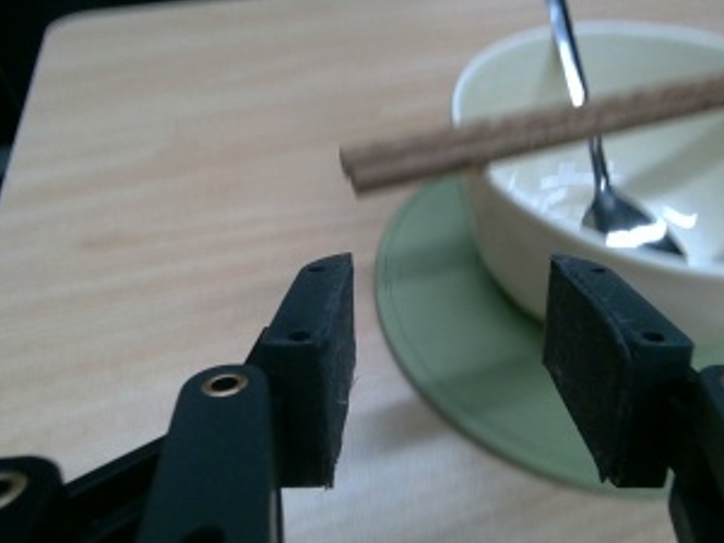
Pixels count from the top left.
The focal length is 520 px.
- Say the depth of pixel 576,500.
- 14.1 cm
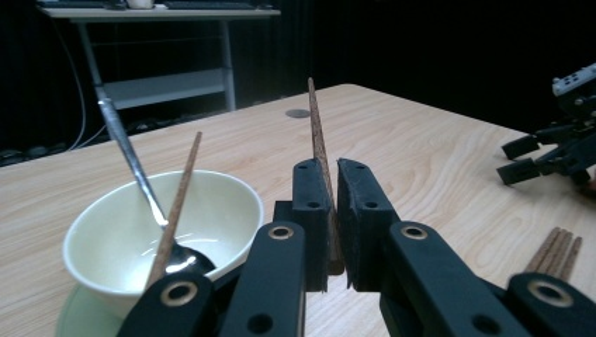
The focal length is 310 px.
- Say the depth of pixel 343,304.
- 23.1 cm
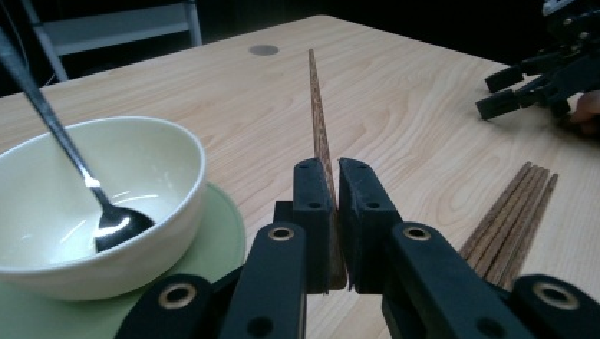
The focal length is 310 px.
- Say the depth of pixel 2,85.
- 141.4 cm
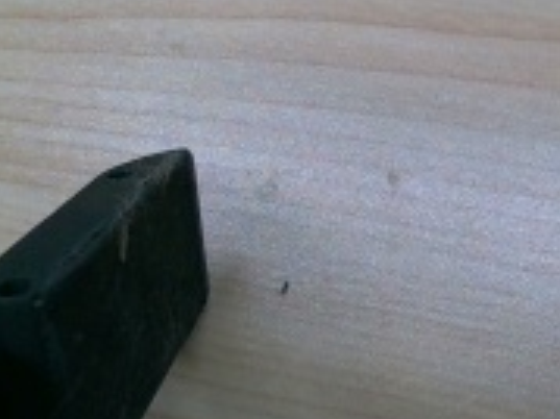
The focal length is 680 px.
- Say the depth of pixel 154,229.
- 7.7 cm
